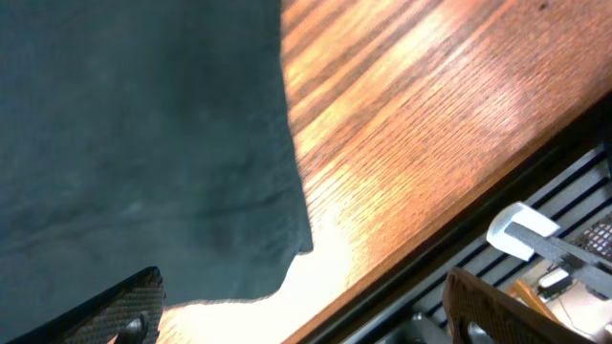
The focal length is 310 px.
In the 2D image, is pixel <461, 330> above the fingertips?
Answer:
no
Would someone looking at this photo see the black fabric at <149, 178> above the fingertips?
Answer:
yes
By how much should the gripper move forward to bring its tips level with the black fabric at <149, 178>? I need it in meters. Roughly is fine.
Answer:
0.04 meters
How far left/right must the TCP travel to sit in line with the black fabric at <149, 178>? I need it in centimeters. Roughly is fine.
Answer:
left by 6 centimeters
